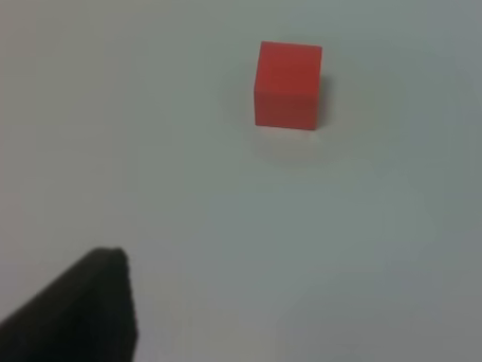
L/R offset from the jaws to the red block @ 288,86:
Left 0.7 centimetres.
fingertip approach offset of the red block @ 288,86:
26.9 centimetres.
